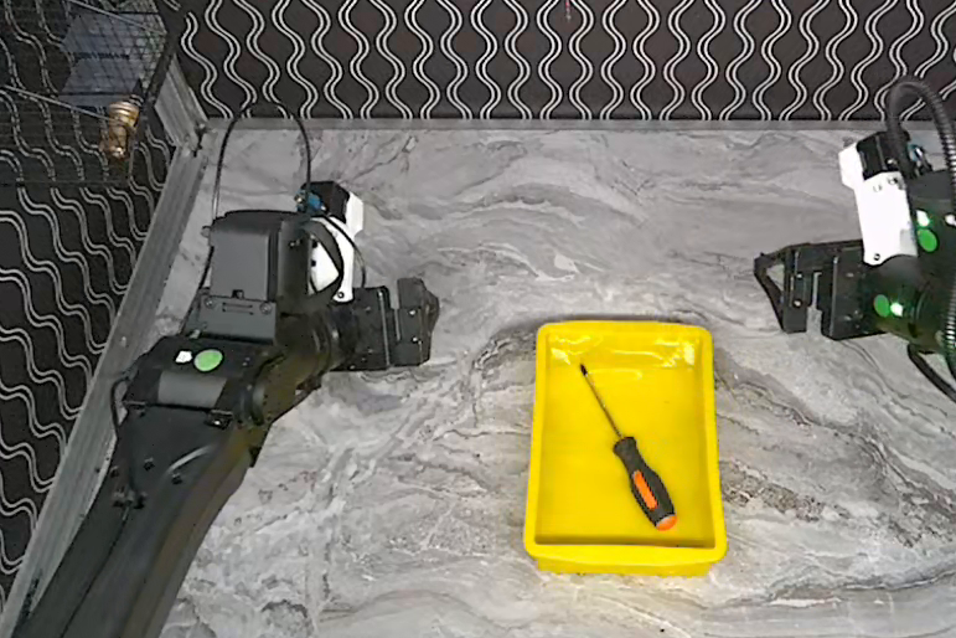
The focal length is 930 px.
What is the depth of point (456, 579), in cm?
86.0
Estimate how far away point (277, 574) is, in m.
0.864
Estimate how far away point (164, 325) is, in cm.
104.0
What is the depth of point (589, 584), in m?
0.862
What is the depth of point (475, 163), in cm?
119.7
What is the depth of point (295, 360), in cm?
59.8
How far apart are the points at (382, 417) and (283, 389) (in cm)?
40.1
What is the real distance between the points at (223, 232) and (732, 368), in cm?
59.2
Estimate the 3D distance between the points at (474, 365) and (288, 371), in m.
0.429
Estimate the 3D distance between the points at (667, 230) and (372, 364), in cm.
51.0
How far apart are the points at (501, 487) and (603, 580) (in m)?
0.135
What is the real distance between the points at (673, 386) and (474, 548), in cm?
26.7
